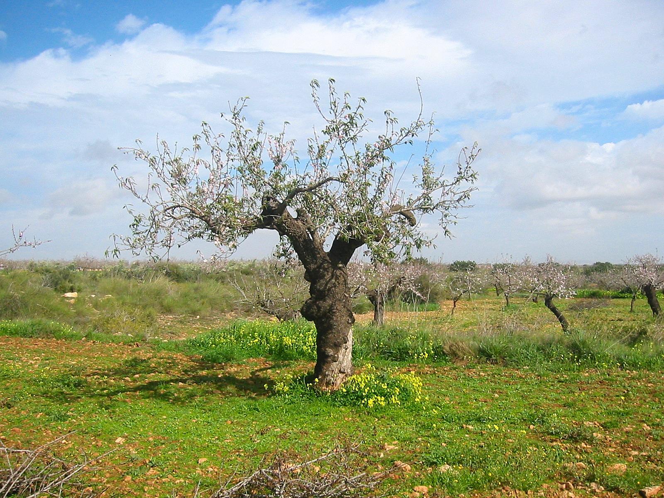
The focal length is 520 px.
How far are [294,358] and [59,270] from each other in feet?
72.5

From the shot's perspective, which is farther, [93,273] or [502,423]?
[93,273]

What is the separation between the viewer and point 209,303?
80.4ft

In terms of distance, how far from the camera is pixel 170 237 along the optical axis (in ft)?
22.2

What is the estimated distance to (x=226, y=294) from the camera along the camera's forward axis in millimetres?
25938

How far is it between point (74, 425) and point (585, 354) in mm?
8568

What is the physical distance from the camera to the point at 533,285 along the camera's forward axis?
15.8m

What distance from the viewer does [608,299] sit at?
33844 mm

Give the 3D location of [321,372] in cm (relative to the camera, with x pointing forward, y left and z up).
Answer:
(740, 15, -176)

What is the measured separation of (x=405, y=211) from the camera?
7.31 meters

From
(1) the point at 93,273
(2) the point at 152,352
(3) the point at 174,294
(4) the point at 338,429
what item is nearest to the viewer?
(4) the point at 338,429

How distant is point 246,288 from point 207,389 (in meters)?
10.3

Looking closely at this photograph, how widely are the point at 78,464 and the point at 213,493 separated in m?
1.27

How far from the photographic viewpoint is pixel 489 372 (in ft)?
30.2

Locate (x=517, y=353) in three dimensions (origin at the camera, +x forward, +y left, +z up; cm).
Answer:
(991, -352, -198)

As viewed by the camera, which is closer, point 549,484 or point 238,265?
point 549,484

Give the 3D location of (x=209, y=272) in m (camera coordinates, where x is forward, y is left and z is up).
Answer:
(8.27, 1.95, -0.38)

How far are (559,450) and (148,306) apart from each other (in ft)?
61.6

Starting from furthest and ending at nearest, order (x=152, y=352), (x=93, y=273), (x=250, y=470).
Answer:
1. (x=93, y=273)
2. (x=152, y=352)
3. (x=250, y=470)

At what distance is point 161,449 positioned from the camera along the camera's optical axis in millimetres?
5215

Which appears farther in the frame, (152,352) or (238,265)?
(238,265)

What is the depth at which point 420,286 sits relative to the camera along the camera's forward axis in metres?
26.2

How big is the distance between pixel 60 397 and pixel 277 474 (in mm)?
4737
